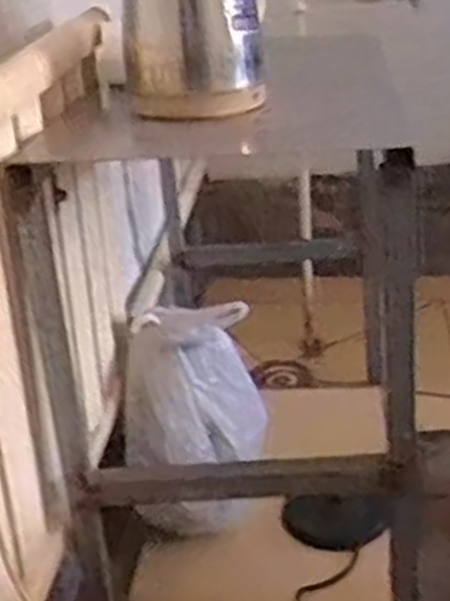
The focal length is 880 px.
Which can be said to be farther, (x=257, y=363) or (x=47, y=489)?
(x=257, y=363)

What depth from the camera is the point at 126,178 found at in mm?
1574

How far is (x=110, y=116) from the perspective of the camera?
116.4 cm

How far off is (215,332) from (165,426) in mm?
146

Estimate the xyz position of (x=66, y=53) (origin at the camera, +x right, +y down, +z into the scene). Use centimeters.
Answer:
(-18.6, -29.1, 103.2)

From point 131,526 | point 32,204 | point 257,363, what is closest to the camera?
point 32,204

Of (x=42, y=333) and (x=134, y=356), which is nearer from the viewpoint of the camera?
(x=42, y=333)

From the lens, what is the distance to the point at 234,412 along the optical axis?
1.278 m

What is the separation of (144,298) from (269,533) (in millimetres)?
531

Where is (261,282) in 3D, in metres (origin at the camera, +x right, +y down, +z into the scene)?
(0.083, -0.041, 1.997)

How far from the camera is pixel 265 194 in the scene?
215.3 centimetres

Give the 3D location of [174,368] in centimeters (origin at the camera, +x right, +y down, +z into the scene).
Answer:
(-6.9, 9.3, 123.3)

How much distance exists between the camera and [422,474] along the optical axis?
146.4 cm

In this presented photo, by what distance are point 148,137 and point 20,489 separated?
0.402 m

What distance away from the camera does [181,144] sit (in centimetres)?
99.5

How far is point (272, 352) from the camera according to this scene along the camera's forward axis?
6.627 ft

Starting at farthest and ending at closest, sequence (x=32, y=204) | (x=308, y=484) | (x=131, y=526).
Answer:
(x=131, y=526) > (x=308, y=484) > (x=32, y=204)

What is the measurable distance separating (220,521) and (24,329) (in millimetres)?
479

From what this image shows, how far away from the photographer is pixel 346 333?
1990 millimetres

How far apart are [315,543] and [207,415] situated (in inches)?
9.53

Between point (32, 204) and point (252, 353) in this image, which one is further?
point (252, 353)

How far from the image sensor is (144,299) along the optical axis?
5.338 feet

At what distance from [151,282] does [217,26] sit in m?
0.750
